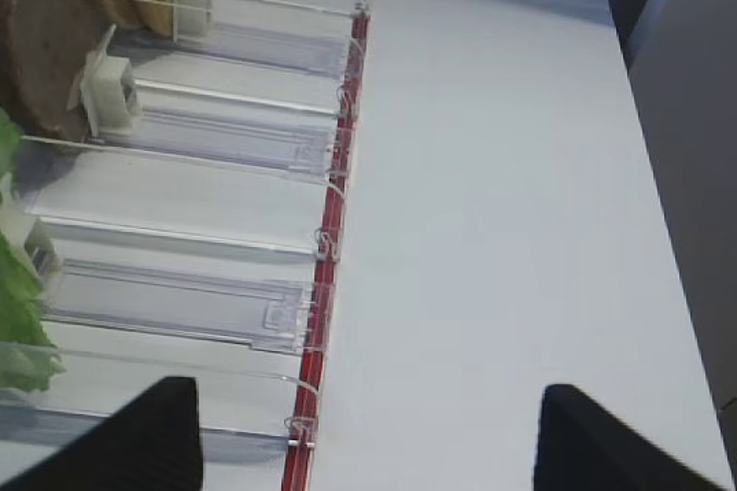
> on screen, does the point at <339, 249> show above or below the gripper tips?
above
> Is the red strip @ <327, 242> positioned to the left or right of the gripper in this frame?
left
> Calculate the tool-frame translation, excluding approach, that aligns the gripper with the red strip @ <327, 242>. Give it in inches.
1.0 to the left, 1.9 down
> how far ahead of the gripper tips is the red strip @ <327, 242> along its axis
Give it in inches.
9.5
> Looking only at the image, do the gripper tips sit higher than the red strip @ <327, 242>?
no
